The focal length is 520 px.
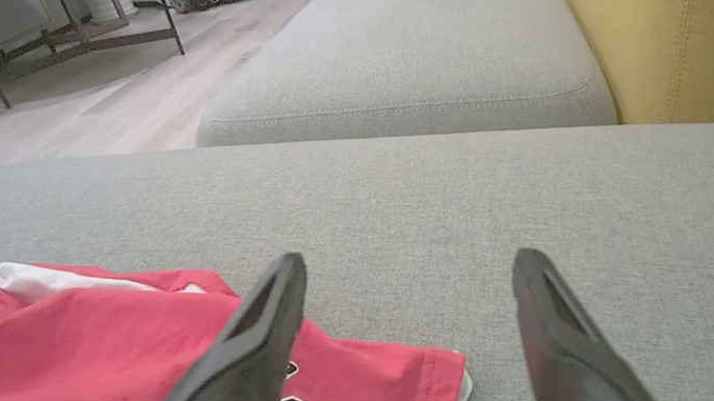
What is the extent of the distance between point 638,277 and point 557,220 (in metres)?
0.06

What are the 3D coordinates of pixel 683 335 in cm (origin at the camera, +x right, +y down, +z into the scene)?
(15.5, 6.4, 23.0)

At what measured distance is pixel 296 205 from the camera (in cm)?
39.1

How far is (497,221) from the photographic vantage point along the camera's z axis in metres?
0.33

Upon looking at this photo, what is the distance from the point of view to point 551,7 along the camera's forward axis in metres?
0.84

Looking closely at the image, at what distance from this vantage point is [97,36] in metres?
3.07

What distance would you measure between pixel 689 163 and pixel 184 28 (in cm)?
294.5

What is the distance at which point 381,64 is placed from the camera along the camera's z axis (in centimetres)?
70.9

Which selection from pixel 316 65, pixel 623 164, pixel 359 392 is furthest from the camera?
pixel 316 65

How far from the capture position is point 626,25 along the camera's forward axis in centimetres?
61.0

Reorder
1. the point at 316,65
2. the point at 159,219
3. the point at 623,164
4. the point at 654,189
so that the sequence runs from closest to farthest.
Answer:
the point at 654,189, the point at 623,164, the point at 159,219, the point at 316,65

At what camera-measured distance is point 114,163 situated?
1.823ft

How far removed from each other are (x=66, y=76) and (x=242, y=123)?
2130 millimetres

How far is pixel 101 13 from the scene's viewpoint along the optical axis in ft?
10.49

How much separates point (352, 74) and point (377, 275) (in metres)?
0.46

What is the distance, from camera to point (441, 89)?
642 mm

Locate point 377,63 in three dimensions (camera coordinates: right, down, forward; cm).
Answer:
(2.8, -18.5, 71.1)

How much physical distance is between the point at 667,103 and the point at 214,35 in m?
2.48

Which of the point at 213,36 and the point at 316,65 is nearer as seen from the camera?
the point at 316,65

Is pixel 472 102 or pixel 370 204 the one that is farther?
pixel 472 102

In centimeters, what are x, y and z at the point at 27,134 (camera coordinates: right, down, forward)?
(-112.7, -22.6, 187.4)

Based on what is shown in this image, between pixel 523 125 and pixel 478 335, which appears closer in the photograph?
pixel 478 335

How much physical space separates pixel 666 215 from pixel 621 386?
0.916 ft
